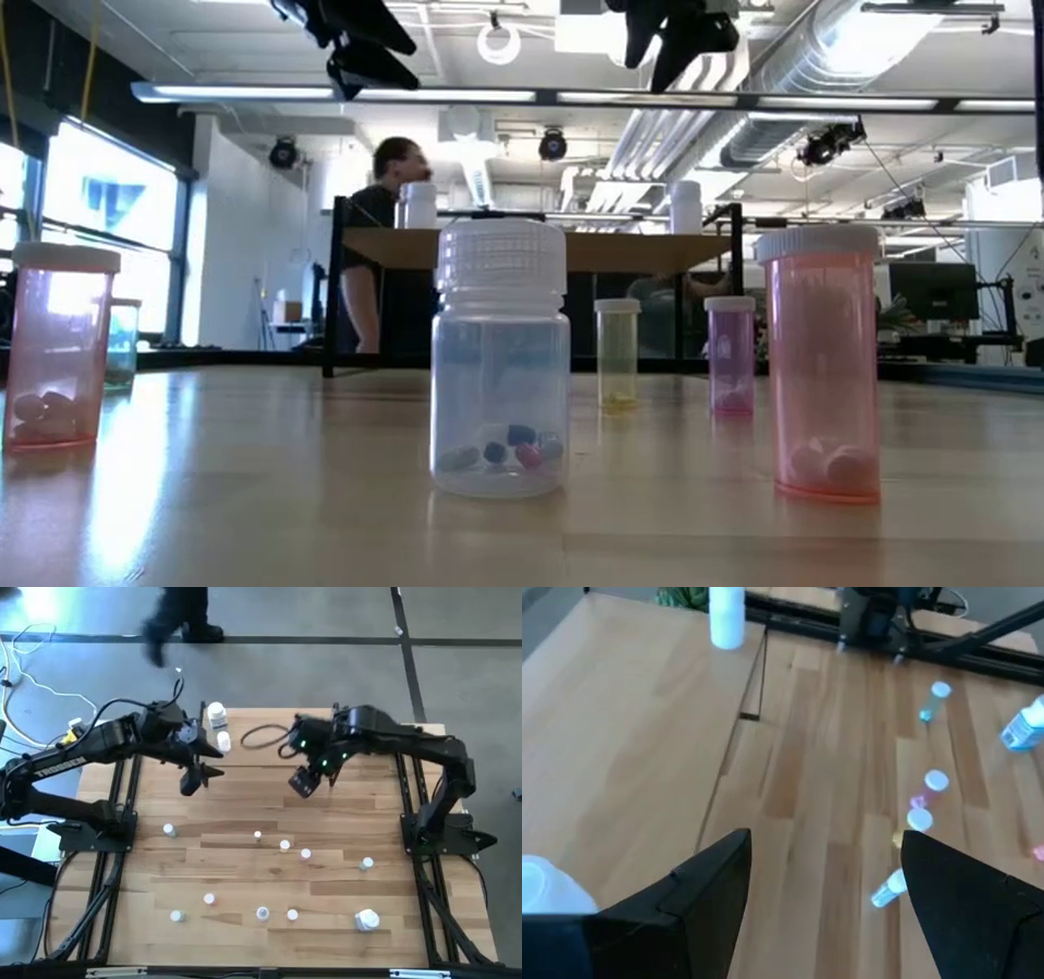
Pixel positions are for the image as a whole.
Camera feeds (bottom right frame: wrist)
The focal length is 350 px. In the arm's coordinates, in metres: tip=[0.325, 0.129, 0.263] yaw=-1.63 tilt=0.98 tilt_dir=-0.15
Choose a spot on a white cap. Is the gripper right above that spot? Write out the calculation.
White cap: pixel (523, 887)
Spot straight below the gripper: (776, 977)
Error right in the picture ~ -0.126 m
Error up in the picture ~ 0.007 m
Picture right, in the arm's axes = (cos(yaw), sin(yaw)) = (cos(-1.63), sin(-1.63)) = (-0.059, -0.998)
Picture up, in the arm's axes = (-sin(yaw), cos(yaw)) = (0.998, -0.059)
Move = error right * picture right + error up * picture up = -0.126 * (-0.059, -0.998) + 0.007 * (0.998, -0.059) = (0.014, 0.125) m
Goal = tip + move = (0.325, 0.129) + (0.014, 0.125) = (0.339, 0.254) m
Length of the move = sqrt(0.014**2 + 0.125**2) = 0.126 m
Lined up (within 0.02 m)? 0.126 >= 0.02, so no
